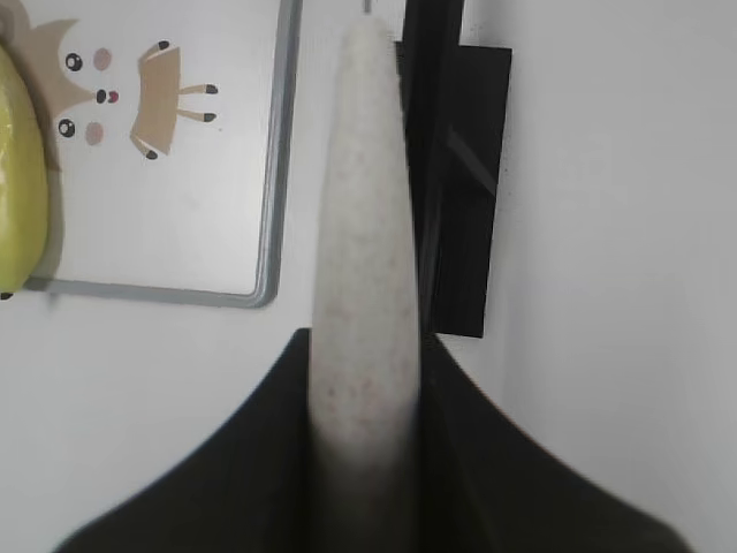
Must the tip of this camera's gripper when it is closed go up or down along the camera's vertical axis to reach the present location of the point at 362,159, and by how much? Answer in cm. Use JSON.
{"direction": "up", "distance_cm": 4.1}

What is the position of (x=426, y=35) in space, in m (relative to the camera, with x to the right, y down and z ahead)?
(0.018, -0.071, 0.183)

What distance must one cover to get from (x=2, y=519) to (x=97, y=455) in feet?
0.23

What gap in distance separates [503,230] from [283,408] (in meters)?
0.23

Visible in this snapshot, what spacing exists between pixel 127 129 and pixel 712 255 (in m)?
0.32

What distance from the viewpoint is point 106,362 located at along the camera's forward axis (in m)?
0.32

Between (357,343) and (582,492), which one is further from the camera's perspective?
(357,343)

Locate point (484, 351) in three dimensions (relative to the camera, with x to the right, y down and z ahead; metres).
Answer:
(0.060, 0.051, 0.300)

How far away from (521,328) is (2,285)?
0.27m

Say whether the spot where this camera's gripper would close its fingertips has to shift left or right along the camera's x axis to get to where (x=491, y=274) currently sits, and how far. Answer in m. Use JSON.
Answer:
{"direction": "right", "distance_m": 0.065}

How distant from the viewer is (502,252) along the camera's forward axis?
0.985ft

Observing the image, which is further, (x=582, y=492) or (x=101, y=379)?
(x=101, y=379)

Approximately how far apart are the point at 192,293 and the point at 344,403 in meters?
0.25

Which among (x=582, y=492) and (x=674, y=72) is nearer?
(x=582, y=492)

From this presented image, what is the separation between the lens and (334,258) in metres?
0.09

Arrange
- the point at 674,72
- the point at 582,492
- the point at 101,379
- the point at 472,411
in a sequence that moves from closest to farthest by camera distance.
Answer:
the point at 582,492, the point at 472,411, the point at 674,72, the point at 101,379

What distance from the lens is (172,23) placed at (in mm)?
316

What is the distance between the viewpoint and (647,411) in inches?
11.44

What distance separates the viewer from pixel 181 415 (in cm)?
31.7

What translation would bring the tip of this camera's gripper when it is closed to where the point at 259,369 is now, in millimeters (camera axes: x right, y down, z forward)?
(-60, 37, 191)

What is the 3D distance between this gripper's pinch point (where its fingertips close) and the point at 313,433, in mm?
34

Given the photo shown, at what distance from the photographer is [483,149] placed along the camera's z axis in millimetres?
298

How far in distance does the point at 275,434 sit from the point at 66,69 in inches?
12.51

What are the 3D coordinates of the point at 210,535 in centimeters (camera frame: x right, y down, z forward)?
(-1.6, 2.8, 5.7)

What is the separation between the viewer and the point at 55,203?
1.052 ft

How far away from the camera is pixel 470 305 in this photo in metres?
0.30

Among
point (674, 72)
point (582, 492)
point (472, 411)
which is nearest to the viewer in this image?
point (582, 492)
